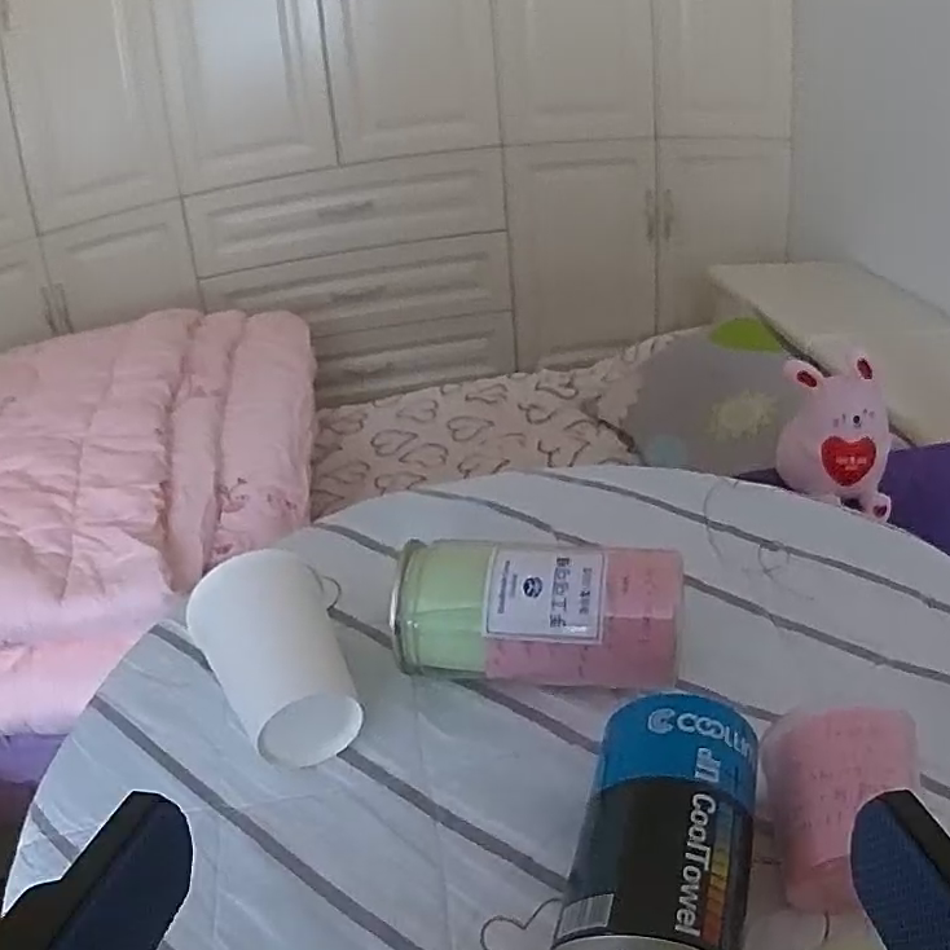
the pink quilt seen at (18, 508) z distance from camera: 0.886 meters
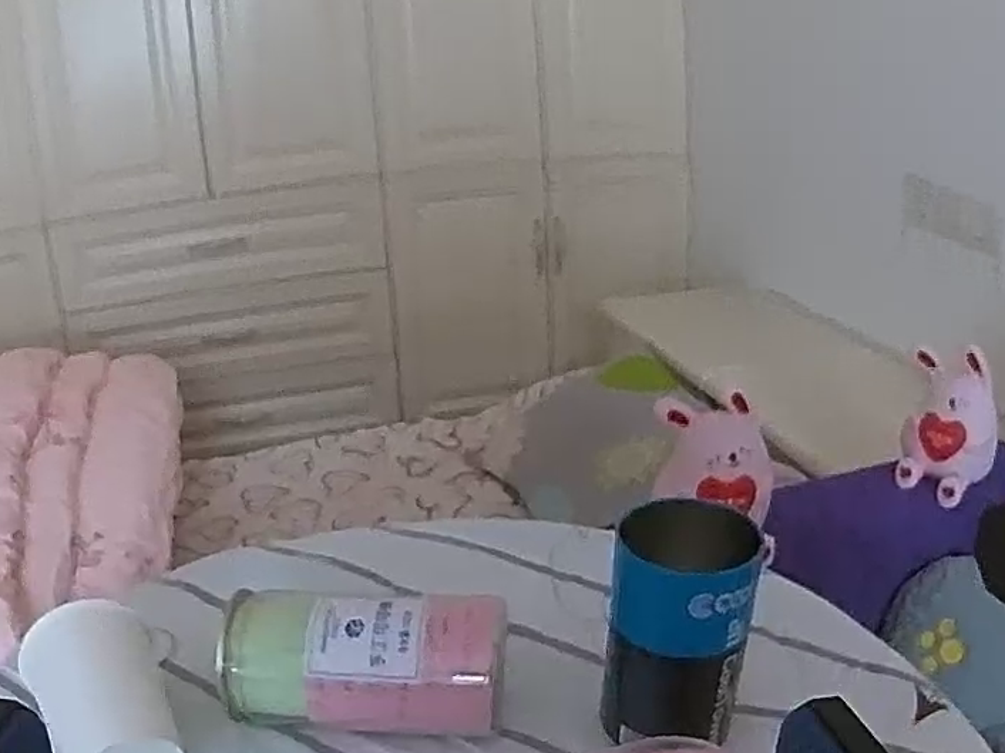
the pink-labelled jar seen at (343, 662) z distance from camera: 0.387 meters
